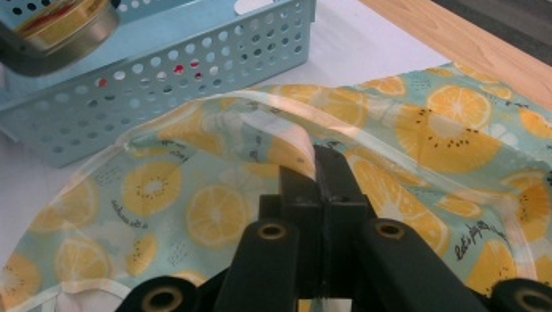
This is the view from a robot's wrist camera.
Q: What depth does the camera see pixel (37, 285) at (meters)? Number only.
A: 0.230
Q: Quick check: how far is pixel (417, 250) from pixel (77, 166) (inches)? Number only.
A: 12.5
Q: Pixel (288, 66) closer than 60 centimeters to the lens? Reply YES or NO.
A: YES
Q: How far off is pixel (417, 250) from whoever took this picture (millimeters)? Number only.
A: 66
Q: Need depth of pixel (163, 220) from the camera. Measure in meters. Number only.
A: 0.229
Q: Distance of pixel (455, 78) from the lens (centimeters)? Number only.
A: 31.3
